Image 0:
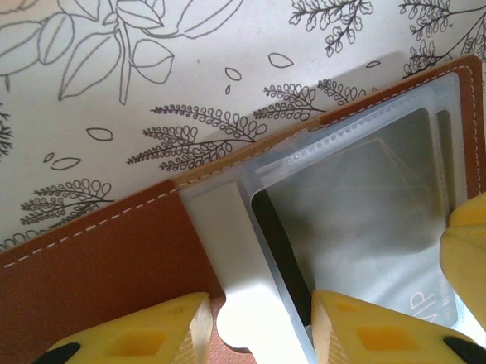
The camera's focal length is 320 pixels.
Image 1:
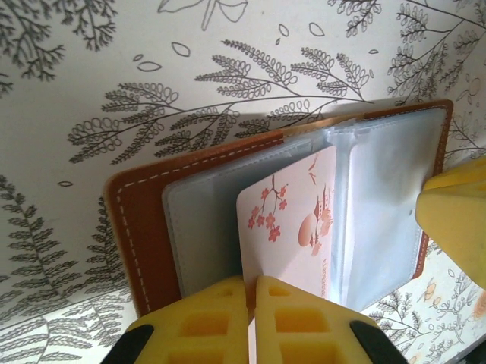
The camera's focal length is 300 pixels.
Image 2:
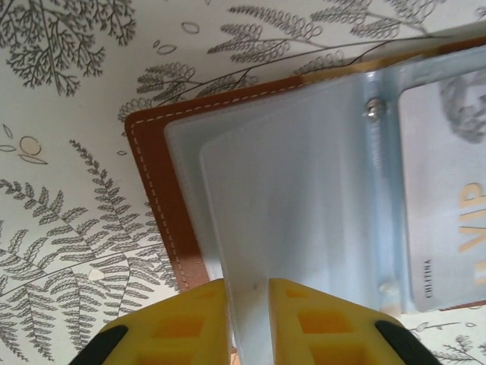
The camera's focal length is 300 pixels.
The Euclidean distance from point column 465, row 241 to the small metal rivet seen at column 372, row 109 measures 60 mm.
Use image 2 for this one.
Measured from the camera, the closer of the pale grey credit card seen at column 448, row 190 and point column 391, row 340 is point column 391, row 340.
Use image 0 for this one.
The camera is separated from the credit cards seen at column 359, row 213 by 94 mm.
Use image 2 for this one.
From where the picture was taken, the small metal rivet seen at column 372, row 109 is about 95 mm away.
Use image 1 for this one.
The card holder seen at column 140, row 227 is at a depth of 79 mm.
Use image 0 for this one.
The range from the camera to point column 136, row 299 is 84 mm.
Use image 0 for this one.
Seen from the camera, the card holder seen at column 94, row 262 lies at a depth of 79 mm.
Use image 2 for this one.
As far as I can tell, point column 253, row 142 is 98 mm from the camera.
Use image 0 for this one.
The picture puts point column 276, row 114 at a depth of 87 mm.
